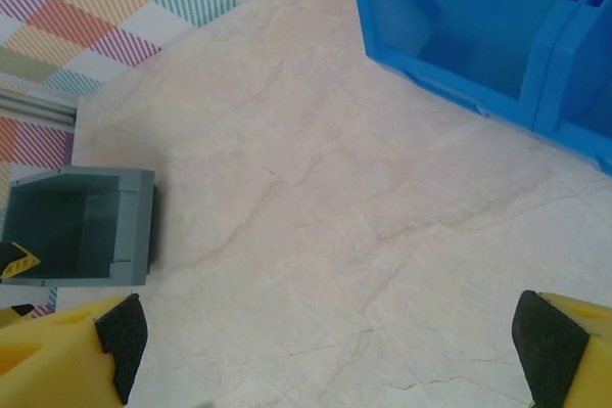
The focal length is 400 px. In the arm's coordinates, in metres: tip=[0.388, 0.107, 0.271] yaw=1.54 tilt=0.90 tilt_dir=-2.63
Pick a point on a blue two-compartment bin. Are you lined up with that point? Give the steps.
Blue two-compartment bin: pixel (496, 11)
Going straight down, the gripper lands at: (516, 287)
Error right in the picture ≈ 0.014 m (measured parallel to the ground, though from here the point appears left of the landing spot)
Error up in the picture ≈ 0.229 m
Picture right, in the arm's axes = (cos(yaw), sin(yaw)) = (cos(1.54), sin(1.54)) = (0.031, 1.000)
Picture up, in the arm's axes = (-sin(yaw), cos(yaw)) = (-1.000, 0.031)
Move = error right × picture right + error up × picture up = 0.014 × (0.031, 1.000) + 0.229 × (-1.000, 0.031) = (-0.229, 0.021) m
Goal = tip + move = (0.388, 0.107) + (-0.229, 0.021) = (0.159, 0.128) m
Distance to move = √((-0.229)² + 0.021²) = 0.230 m
Lined up (within 0.02 m)? 0.230 ≥ 0.02, so no
